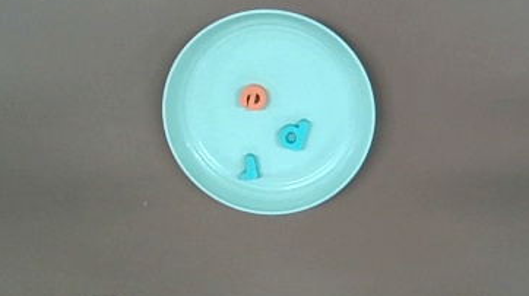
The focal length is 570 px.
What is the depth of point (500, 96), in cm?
54.3
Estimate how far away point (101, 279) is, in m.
0.607
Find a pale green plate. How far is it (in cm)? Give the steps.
Location: (284, 51)
Edge pixels: (162, 112), (374, 112)
Size in the image = 374 - 162 = 212 px
Actual size: about 19.9 cm
Depth = focal length * actual size / size in the image = 570 * 19.9 / 212 = 53.5 cm
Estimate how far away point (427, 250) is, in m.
0.584
